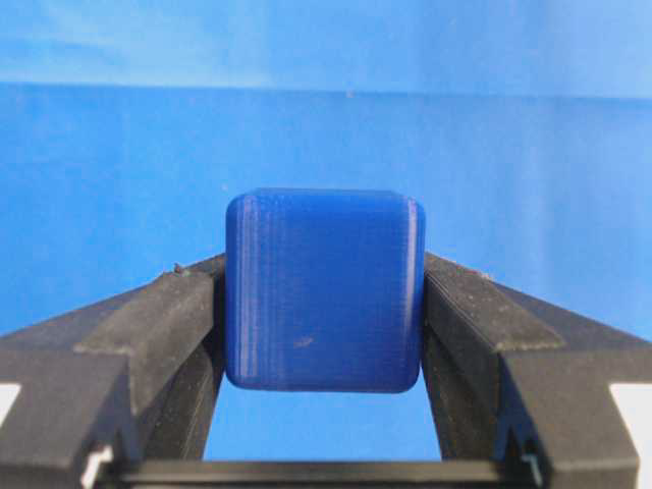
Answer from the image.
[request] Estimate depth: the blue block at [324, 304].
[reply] About 128 millimetres
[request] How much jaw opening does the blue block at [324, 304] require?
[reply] About 40 millimetres
